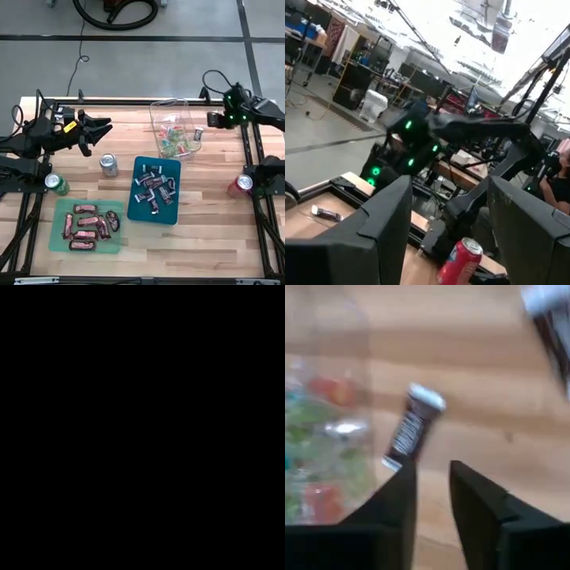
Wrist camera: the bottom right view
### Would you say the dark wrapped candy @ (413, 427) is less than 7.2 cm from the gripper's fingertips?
Nope.

